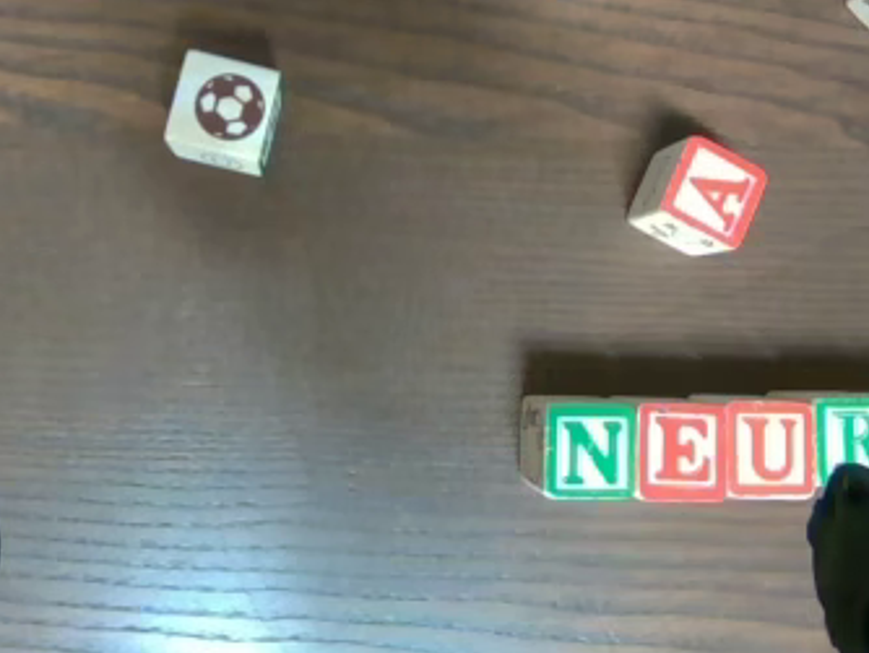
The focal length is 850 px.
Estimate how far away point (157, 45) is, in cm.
29.5
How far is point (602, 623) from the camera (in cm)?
28.6
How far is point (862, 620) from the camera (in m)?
0.083
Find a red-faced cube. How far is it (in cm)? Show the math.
Position in the image: (693, 206)
Endpoints: (674, 247), (722, 150)
Size in the image = √((722 - 674)² + (247 - 150)²) = 108 px
Physical size ≈ 3.7 cm
Depth = focal length × physical size / size in the image = 850 × 3.7 / 108 = 29.1 cm
